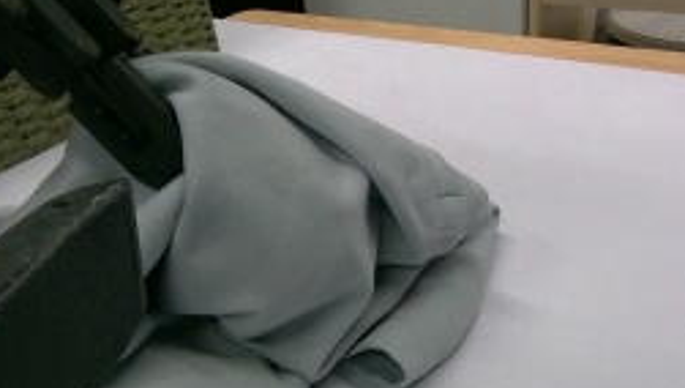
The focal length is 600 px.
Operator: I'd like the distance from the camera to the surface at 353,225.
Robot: 208 mm
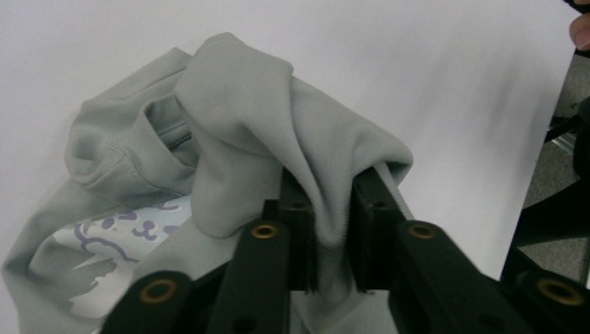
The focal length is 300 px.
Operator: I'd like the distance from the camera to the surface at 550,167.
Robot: 1032 mm
